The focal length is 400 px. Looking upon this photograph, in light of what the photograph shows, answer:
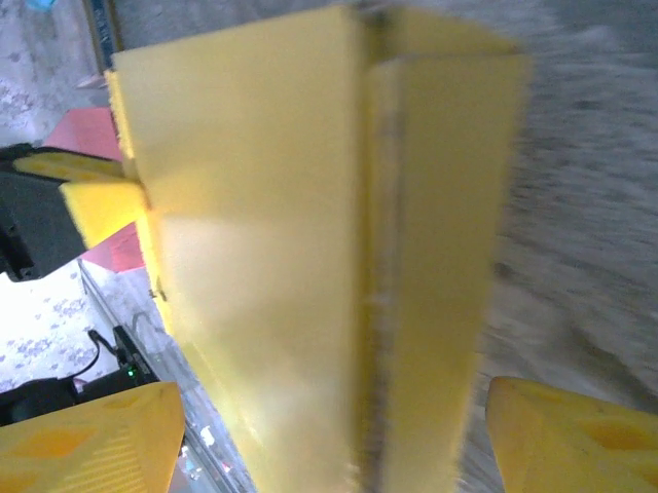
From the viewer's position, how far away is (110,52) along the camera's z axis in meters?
0.26

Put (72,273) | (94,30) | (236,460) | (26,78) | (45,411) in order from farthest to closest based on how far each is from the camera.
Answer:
(72,273) → (26,78) → (45,411) → (236,460) → (94,30)

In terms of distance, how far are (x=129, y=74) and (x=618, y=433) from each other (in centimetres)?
20.7

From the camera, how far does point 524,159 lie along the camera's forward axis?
0.09 meters

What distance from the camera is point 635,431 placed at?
68 mm

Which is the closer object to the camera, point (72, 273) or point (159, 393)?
point (159, 393)

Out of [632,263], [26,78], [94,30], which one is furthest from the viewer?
[26,78]

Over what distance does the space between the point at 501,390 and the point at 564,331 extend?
0.03 meters

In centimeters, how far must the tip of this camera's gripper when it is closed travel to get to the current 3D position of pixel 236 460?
27.6

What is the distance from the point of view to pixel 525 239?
0.10 meters

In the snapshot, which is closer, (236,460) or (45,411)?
(236,460)

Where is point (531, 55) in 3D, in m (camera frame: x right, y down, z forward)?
(0.043, -0.041, 0.086)

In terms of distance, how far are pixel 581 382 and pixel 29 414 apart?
1.644 ft

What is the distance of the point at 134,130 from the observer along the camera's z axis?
7.56 inches

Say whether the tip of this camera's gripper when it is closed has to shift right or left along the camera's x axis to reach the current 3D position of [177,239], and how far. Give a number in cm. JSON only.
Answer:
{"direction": "left", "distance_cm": 7.1}

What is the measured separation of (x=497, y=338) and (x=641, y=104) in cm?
6.5

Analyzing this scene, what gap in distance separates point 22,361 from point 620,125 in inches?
34.62

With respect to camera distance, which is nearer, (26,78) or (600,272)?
(600,272)

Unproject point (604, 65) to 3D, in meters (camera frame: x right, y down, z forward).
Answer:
(0.053, -0.035, 0.077)

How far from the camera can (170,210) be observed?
179mm

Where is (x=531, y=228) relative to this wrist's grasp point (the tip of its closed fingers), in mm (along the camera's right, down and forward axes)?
(47, -40, 3)

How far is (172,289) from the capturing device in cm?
21.8

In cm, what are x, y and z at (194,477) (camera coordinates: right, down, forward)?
(-15.0, 25.5, 44.0)

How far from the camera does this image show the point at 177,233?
0.18m

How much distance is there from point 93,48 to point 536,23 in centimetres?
27.1

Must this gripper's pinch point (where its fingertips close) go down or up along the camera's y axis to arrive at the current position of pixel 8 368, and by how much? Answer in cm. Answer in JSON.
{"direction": "down", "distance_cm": 17.2}

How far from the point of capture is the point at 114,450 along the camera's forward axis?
0.220ft
